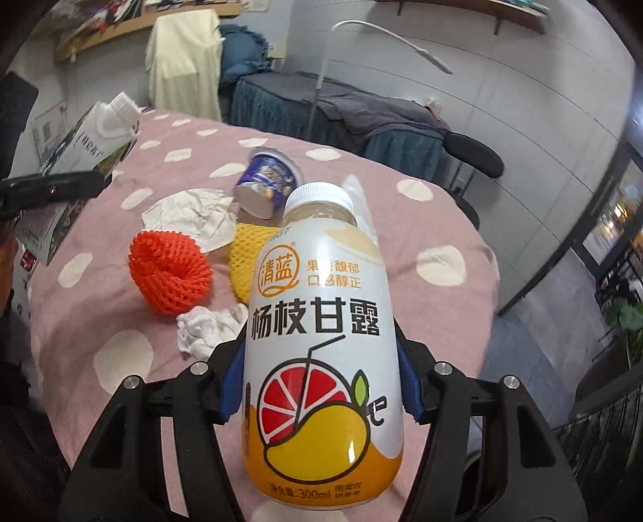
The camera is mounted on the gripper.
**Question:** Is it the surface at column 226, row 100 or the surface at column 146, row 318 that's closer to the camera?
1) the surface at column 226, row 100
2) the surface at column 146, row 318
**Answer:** 2)

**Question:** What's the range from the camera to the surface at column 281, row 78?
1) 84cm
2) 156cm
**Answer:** 2)

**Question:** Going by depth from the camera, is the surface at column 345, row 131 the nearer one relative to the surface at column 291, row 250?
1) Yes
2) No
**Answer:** 2)

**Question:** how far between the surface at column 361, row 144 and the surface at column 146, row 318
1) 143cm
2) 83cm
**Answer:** 2)

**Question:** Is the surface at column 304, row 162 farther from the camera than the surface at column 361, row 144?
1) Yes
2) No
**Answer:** 2)

